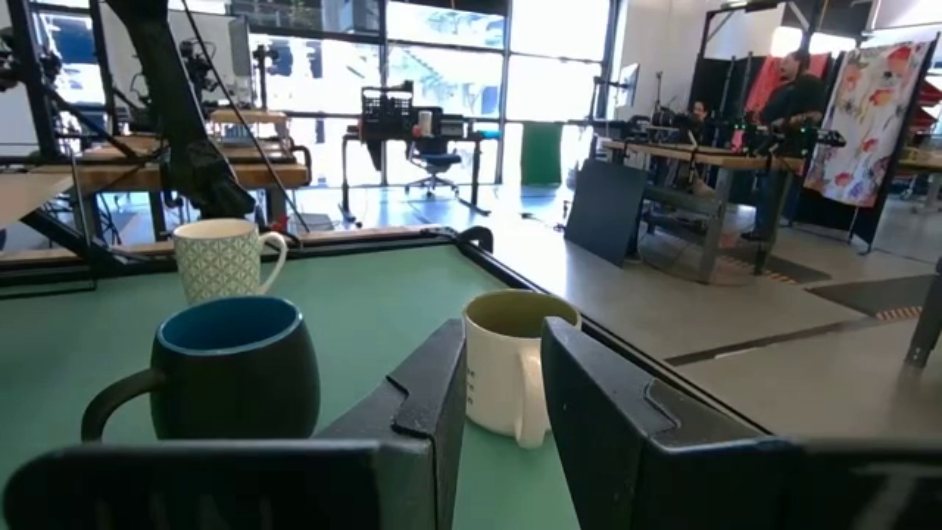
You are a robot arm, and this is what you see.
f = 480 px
Should the camera swing right or left to bring the blue mug located at (230, 382) toward the centre of the view?
1: left 2: right
1
Poking the white mug located at (505, 314) so it drifts away from the blue mug located at (230, 382): left or right side, as the camera sees it?
1: right 2: left
2
Does the blue mug located at (230, 382) fall short of being as close to the camera as the white mug located at (505, 314)?
1: no 2: yes
1
